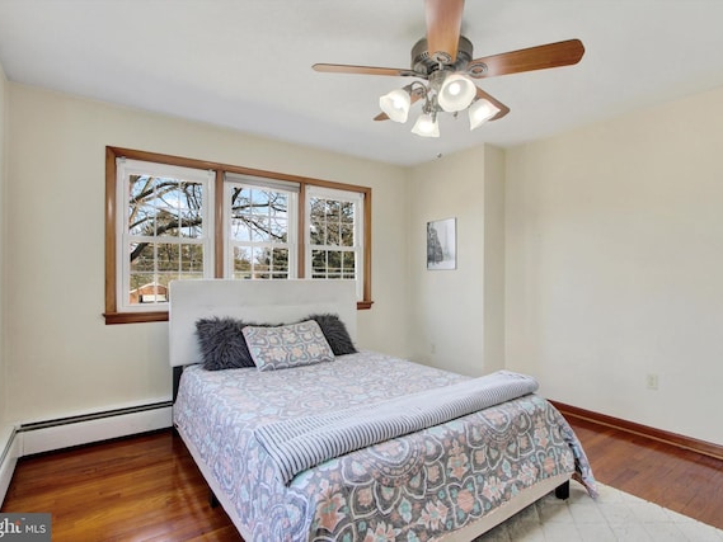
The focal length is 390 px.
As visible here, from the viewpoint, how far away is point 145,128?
3087 millimetres

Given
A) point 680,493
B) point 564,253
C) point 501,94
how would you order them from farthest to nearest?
point 564,253
point 501,94
point 680,493

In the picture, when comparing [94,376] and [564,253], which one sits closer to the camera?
[94,376]

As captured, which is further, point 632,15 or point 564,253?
point 564,253

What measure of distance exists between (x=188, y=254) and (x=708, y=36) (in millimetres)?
3714

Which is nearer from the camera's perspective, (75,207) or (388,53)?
(388,53)

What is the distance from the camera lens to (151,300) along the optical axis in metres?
3.18

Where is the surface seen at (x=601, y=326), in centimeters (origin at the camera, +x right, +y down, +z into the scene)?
(200, 47, 320)

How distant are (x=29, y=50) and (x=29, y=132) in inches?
25.8

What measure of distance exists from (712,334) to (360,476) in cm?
273

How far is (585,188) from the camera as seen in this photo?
331 cm

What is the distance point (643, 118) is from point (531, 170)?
37.5 inches

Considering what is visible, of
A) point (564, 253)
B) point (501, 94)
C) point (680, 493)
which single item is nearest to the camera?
point (680, 493)

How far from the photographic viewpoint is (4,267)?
2573 mm

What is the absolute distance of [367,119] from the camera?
10.4 ft

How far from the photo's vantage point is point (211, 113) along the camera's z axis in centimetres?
308

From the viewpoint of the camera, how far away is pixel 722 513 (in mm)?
1979

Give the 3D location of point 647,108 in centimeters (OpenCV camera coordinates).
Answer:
(216, -122, 289)

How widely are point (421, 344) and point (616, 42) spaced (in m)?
3.24

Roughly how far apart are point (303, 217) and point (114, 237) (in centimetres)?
160

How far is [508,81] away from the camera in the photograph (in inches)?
98.2

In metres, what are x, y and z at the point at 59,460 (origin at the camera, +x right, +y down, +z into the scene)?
(-1.99, 1.25, 2.61)

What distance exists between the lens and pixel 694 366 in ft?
8.84
